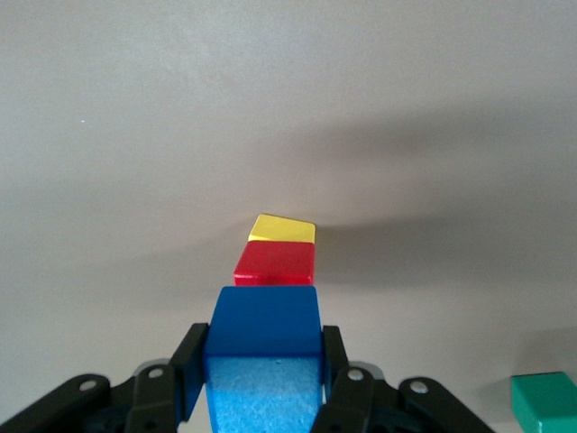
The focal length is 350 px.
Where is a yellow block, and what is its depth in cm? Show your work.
Position in the image: (282, 229)
Opposite edges: (253, 227), (315, 229)
Size in the image = √((315 − 253)² + (229 − 227)²) = 62 px
Real size ≈ 5.1 cm
Distance from the camera = focal length × real size ÷ size in the image = 350 × 5.1 ÷ 62 = 28.8 cm
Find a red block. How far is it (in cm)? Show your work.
Position in the image: (275, 263)
Opposite edges: (238, 263), (314, 263)
Size in the image = 314 − 238 = 76 px
Real size ≈ 4.8 cm
Distance from the camera = focal length × real size ÷ size in the image = 350 × 4.8 ÷ 76 = 22.1 cm
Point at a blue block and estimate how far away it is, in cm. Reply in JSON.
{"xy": [265, 356], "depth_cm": 13.4}
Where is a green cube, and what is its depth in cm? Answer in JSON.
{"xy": [544, 406], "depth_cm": 30.8}
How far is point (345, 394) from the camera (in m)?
0.10
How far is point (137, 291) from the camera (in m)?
0.34
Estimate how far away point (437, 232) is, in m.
0.29
